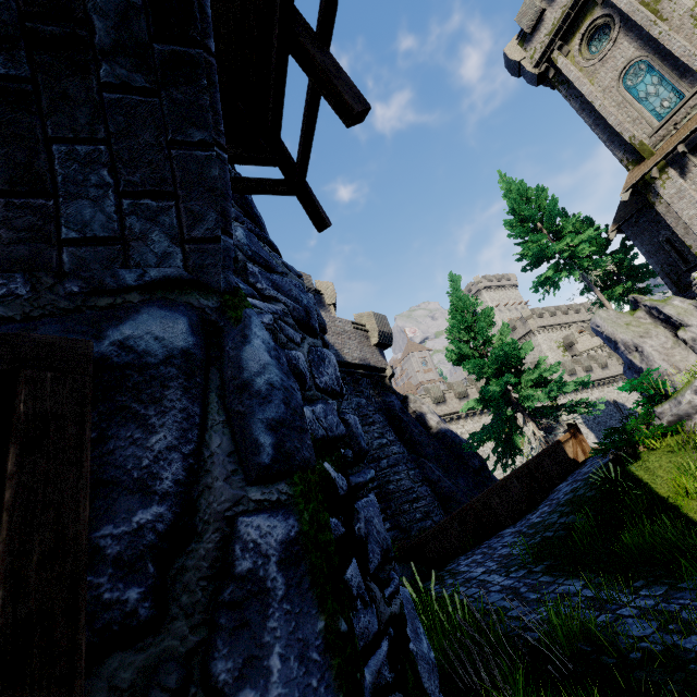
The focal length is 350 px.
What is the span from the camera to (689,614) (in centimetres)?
399

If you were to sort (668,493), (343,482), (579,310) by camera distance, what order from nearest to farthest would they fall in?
(343,482)
(668,493)
(579,310)

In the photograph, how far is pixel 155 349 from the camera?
1.00m

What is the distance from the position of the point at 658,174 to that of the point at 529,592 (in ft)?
71.8

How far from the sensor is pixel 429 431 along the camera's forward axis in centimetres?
1809

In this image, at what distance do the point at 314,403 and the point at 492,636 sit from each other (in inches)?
158

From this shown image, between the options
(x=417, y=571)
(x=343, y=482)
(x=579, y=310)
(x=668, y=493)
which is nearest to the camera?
(x=343, y=482)

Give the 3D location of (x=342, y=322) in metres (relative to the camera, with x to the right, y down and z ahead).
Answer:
(-0.29, -1.26, 17.14)

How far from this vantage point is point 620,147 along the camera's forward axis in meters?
19.9

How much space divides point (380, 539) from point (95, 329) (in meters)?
2.14

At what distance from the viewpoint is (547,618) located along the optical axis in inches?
197

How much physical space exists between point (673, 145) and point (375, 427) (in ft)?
66.3

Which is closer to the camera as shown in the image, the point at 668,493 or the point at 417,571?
the point at 668,493

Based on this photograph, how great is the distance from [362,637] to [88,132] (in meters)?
2.39

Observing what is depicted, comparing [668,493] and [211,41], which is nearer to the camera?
[211,41]

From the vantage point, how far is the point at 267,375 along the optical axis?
3.54ft

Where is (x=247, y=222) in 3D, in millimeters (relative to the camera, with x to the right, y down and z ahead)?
(-980, -1224, 3391)

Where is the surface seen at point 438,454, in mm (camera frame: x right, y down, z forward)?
(4101, 4846, 15906)

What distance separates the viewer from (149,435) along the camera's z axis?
0.90 meters

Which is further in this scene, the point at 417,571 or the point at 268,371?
the point at 417,571

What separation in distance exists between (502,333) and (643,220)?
1395cm

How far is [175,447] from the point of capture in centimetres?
90

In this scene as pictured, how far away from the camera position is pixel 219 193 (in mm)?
1264
